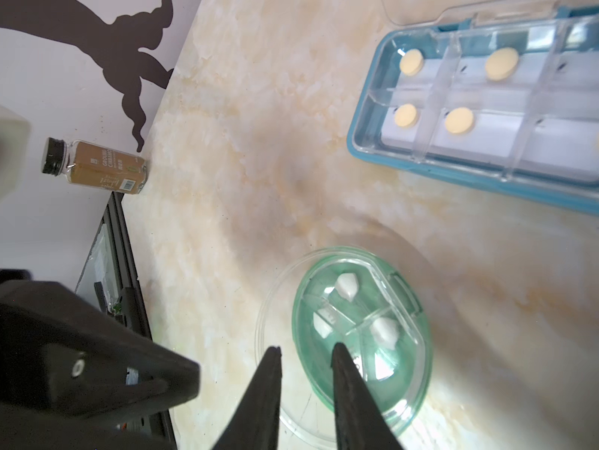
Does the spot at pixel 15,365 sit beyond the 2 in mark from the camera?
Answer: Yes.
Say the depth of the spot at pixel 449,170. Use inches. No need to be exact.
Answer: Around 4 in.
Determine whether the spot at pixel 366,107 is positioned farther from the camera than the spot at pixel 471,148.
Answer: Yes.
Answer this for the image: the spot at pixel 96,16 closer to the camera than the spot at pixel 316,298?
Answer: No.
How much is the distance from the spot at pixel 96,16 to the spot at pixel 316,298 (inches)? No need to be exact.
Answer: Around 18 in.
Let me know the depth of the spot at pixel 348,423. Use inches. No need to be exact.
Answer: Around 3 in.
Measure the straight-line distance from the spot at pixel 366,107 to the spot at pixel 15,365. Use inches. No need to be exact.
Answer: Around 7 in.
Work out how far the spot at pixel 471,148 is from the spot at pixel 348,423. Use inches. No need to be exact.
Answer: Around 4 in.
